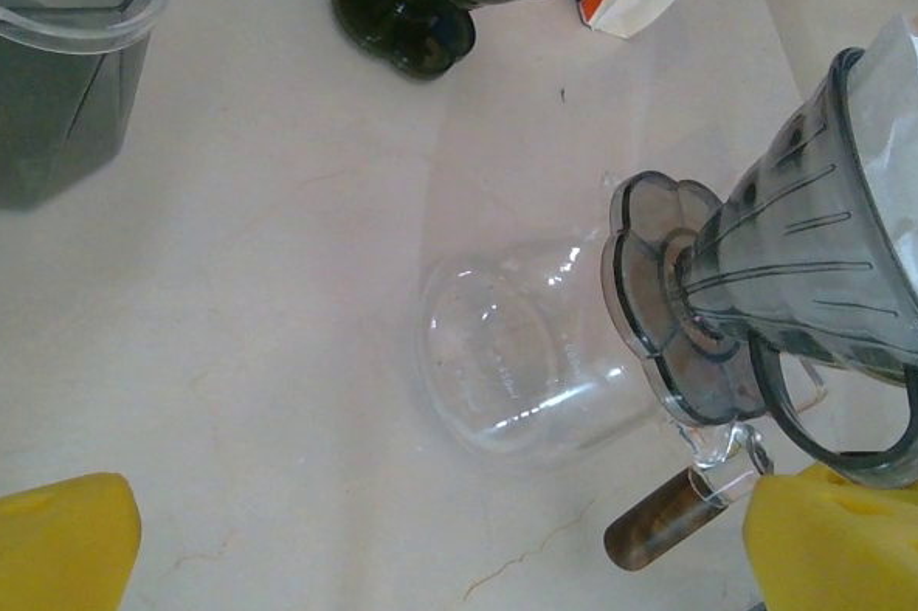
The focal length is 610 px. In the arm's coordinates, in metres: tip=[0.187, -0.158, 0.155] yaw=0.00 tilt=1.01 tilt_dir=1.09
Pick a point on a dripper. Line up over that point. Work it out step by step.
Dripper: at (804, 279)
Where the gripper would land: (183, 523)
Offset right in the image ≈ 0.102 m
Offset up in the image ≈ 0.055 m
Image right, in the arm's axes = (cos(yaw), sin(yaw)) = (cos(0.00), sin(0.00)) = (1.000, 0.000)
Image up, in the arm's axes = (-sin(yaw), cos(yaw)) = (0.000, 1.000)
Move = offset right × image right + offset up × image up = 0.102 × (1.000, 0.000) + 0.055 × (0.000, 1.000) = (0.102, 0.055) m
Target = tip + move = (0.187, -0.158) + (0.102, 0.055) = (0.289, -0.103) m
Length of the move = √(0.102² + 0.055²) = 0.116 m
Already lined up (within 0.02 m)? 0.116 ≥ 0.02, so no
